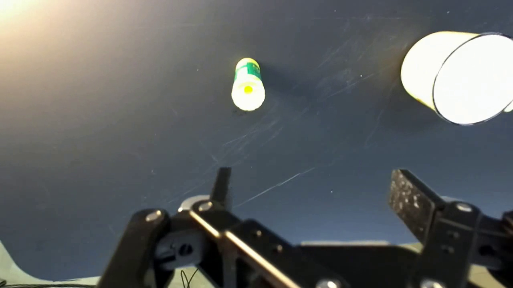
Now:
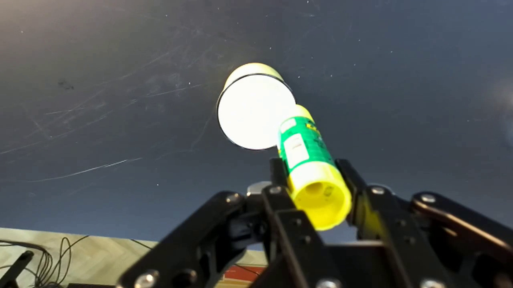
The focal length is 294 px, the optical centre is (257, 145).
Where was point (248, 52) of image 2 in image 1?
[422, 24]
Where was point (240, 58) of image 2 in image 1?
[414, 33]
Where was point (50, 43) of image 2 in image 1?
[224, 73]
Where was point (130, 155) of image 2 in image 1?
[303, 167]
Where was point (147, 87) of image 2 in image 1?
[318, 92]
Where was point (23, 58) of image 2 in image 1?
[200, 96]
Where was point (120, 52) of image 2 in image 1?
[290, 63]
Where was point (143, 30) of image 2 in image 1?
[312, 33]
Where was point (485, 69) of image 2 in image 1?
out of view
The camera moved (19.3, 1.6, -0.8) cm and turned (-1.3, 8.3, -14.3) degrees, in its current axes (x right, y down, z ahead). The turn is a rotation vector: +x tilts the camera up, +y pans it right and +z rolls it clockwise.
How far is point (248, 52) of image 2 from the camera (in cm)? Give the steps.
Match in image 1: (422, 24)
Lens distortion: small
Corrected for the turn = (422, 24) rotated by (1.3, -8.3, 14.3) degrees = (394, 62)
Shift in x = 394 - 248 = 146 px
Pixels from centre = 394 - 257 = 137 px
Depth = (focal length * move right - pixels from centre * move ahead) / shift = (294 * 19.3 - 137 * (-0.8)) / 146 = (5674.2 - (-109.6)) / 146 = 5783.8 / 146 = 39.6 cm
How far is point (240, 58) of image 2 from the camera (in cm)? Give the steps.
Match in image 1: (414, 33)
Lens distortion: small
Corrected for the turn = (414, 33) rotated by (1.3, -8.3, 14.3) degrees = (386, 68)
Shift in x = 386 - 240 = 146 px
Pixels from centre = 386 - 257 = 129 px
Depth = (focal length * move right - pixels from centre * move ahead) / shift = (294 * 19.3 - 129 * (-0.8)) / 146 = (5674.2 - (-103.2)) / 146 = 5777.4 / 146 = 39.6 cm
